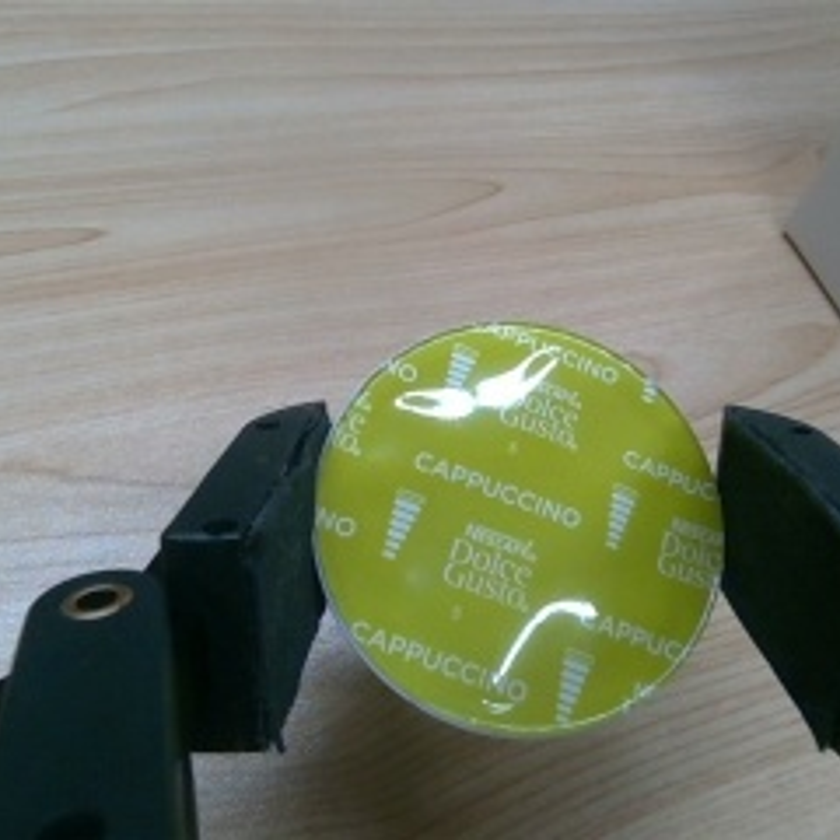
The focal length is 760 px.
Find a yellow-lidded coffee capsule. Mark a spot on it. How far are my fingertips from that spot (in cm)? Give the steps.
Where the fingertips would meet: at (513, 470), depth ≈ 11.4 cm
Yellow-lidded coffee capsule: at (516, 516), depth ≈ 8.2 cm
Ahead = object depth - fingertip depth = 8.2 - 11.4 = -3.2 cm
Right of the fingertips ≈ -0.2 cm
Down from the fingertips ≈ 0.3 cm
Straight-line distance = √(ahead² + right² + down²) = √((-3.2)² + (-0.2)² + 0.3²) = 3.2 cm
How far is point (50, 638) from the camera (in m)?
0.06
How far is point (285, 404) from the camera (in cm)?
15.5
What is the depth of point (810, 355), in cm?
18.1
